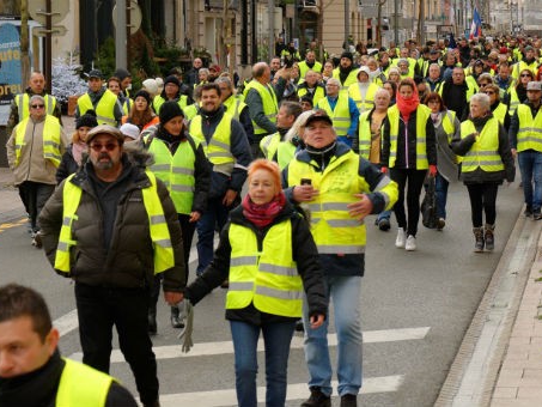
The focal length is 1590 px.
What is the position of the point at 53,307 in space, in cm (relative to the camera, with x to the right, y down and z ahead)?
(-177, 84, 1290)

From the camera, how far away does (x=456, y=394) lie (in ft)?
31.5

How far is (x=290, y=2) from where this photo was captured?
200 feet

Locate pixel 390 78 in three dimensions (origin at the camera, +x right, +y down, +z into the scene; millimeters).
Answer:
(1806, -1887, 24093)

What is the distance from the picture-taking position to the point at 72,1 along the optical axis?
4470 cm

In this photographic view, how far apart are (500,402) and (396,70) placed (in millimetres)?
15983

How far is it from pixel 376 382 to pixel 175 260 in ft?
6.73

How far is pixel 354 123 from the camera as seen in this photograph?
19.6 m

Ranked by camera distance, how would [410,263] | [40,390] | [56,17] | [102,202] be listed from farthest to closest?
[56,17], [410,263], [102,202], [40,390]

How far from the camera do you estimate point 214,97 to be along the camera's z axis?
1299 centimetres

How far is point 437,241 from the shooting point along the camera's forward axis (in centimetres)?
1701

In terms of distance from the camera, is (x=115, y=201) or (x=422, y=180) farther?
(x=422, y=180)

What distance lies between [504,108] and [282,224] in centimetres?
1239

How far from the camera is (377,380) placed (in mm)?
10074

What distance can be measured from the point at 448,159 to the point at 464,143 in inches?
51.9

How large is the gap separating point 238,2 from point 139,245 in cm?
4992

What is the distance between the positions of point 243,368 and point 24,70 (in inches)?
723

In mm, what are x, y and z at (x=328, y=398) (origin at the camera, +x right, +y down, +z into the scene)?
(323, 1092, 8959)

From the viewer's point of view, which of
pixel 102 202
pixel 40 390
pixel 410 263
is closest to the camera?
pixel 40 390

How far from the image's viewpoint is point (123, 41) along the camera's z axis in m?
26.2

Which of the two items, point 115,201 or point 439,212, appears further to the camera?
point 439,212

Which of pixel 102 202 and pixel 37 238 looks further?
pixel 37 238

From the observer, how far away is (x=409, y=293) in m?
13.6
